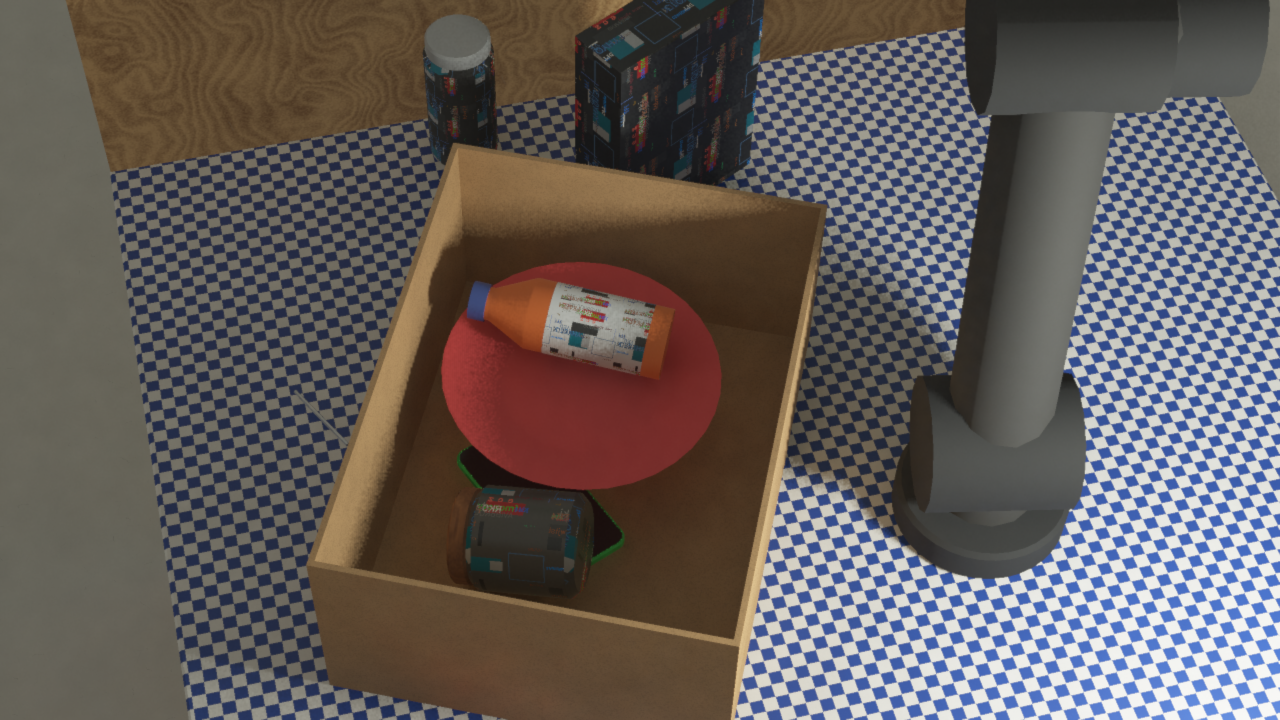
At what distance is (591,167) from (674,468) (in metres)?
0.249

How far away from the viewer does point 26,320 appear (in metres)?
2.875

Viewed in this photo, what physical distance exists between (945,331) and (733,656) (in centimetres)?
47.3

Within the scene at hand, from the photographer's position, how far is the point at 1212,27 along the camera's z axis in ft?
4.568

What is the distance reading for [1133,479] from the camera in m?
1.719

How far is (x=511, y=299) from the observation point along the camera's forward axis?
164.9 centimetres

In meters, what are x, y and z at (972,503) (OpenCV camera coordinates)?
(0.249, 0.107, 1.600)

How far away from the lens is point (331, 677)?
1.582m

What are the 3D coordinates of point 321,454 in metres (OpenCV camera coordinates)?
(-0.256, 0.076, 1.717)

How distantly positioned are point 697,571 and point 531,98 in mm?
672

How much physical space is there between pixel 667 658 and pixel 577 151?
51.9 centimetres

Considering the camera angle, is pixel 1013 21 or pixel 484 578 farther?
pixel 484 578

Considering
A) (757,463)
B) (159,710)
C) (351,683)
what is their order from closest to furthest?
1. (351,683)
2. (757,463)
3. (159,710)

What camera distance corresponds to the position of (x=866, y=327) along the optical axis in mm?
1807

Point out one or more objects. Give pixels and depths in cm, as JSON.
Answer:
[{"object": "bottle", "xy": [578, 324], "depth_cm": 163.8}, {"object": "jar", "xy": [459, 85], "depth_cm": 181.3}]

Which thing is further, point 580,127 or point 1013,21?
point 580,127

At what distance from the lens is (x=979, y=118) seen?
6.418 feet

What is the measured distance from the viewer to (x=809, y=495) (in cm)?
170.4
